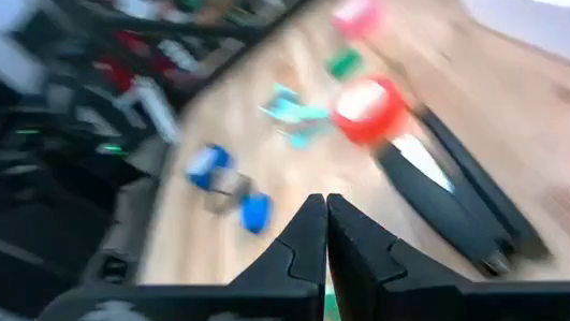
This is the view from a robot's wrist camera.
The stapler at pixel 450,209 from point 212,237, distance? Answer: 262 mm
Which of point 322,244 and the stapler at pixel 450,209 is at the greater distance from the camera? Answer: the stapler at pixel 450,209
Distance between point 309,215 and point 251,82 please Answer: 541 mm
